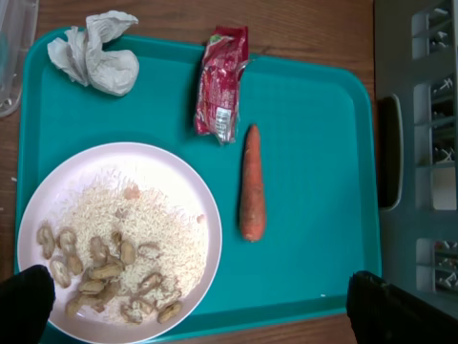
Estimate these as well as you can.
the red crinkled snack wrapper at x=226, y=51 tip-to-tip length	4.6 inches
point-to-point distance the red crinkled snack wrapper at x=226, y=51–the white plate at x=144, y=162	5.9 inches
